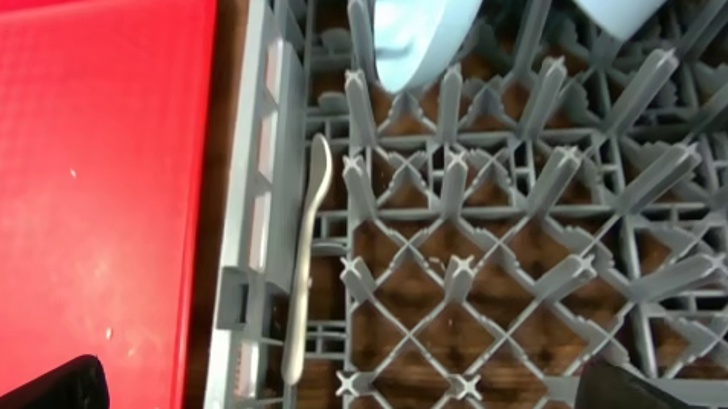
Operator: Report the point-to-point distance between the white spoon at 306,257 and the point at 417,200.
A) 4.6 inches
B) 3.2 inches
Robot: B
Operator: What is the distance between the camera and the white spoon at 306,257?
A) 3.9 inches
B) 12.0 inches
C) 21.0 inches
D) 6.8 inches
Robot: B
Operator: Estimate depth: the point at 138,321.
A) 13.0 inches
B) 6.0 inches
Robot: A
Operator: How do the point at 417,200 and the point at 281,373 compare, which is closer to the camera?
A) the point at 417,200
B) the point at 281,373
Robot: B
